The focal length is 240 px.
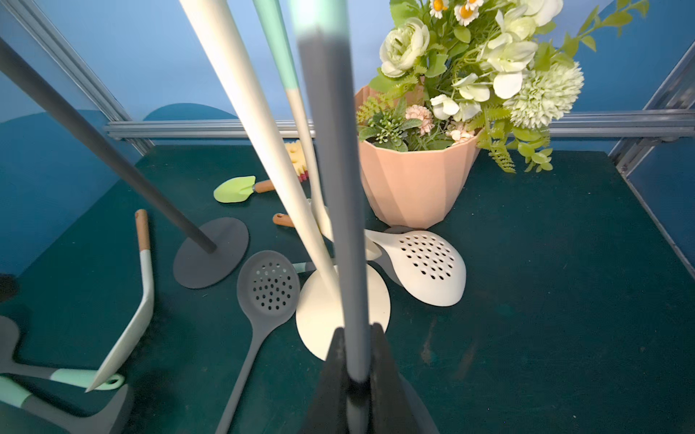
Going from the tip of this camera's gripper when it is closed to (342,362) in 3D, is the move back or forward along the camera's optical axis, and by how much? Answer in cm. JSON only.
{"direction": "back", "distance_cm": 2.2}

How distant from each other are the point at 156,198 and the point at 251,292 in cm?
18.4

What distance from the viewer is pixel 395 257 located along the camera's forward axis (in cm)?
34.0

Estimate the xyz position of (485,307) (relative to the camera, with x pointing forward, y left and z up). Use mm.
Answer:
(339, -193, -136)

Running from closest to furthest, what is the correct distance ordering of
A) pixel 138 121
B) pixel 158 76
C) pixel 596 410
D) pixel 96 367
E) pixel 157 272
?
pixel 596 410, pixel 96 367, pixel 157 272, pixel 158 76, pixel 138 121

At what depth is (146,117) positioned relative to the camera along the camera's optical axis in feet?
2.245

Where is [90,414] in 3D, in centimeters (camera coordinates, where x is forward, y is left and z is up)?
(32.3, 34.1, -26.2)

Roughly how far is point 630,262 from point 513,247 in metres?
0.147

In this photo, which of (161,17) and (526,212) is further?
(161,17)

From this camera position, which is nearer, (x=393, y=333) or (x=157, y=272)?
(x=393, y=333)

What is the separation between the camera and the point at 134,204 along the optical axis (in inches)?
23.12

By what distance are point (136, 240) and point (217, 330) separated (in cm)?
30.4

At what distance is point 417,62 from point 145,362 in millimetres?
521

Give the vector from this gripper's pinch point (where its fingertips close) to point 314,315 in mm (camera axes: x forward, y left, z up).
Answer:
(267, 55, -104)

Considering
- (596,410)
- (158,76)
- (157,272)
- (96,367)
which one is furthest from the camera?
(158,76)

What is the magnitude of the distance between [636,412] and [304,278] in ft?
1.353

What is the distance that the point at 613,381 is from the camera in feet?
0.896

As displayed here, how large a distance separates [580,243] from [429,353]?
0.290 metres

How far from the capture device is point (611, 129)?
0.422m

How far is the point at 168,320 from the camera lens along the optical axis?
39.2cm

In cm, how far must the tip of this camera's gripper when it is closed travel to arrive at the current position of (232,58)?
13.9

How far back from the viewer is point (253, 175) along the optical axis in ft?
1.949

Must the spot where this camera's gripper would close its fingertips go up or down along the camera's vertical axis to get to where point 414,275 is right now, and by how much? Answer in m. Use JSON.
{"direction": "down", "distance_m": 0.039}

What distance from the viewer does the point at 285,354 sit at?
0.337m

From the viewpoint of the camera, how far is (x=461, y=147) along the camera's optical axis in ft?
0.921

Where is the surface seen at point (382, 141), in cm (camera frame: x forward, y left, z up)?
(31.7, -4.5, 7.5)

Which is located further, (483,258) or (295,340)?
(483,258)
